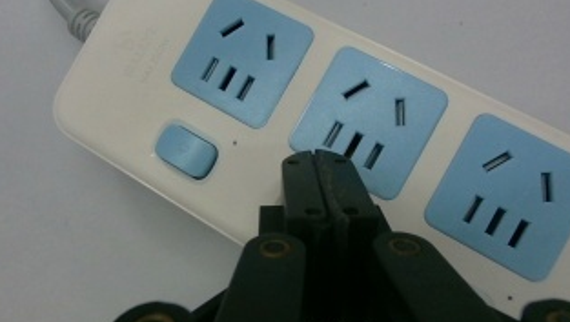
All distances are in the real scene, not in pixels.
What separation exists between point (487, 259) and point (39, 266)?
156 millimetres

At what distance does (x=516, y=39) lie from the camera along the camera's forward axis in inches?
5.37

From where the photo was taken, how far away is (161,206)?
0.483 ft

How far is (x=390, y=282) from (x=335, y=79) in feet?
0.215

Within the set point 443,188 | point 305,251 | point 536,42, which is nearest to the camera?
point 305,251

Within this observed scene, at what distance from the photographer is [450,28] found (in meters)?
0.140

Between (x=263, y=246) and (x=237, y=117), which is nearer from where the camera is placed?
(x=263, y=246)

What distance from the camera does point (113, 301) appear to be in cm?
14.6

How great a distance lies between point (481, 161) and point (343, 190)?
0.154ft

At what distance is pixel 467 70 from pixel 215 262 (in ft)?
0.367

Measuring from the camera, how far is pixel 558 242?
10.1 cm

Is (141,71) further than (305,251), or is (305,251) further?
(141,71)

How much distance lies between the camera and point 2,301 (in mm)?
152

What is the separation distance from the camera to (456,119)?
0.107m

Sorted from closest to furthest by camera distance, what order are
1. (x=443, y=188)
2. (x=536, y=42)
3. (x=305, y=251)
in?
(x=305, y=251), (x=443, y=188), (x=536, y=42)

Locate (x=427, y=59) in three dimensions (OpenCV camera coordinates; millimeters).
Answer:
(50, -36, 140)

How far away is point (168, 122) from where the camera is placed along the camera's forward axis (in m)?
0.119

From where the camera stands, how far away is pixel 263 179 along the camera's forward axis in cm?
11.3

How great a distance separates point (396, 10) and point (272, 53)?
57mm

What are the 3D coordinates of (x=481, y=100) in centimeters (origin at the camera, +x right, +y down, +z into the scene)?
(5.3, -1.6, 10.7)

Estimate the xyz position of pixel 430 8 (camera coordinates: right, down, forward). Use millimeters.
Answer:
(52, -55, 141)

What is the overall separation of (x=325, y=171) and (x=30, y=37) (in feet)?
0.487

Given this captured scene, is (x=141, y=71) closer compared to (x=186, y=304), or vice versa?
(x=141, y=71)
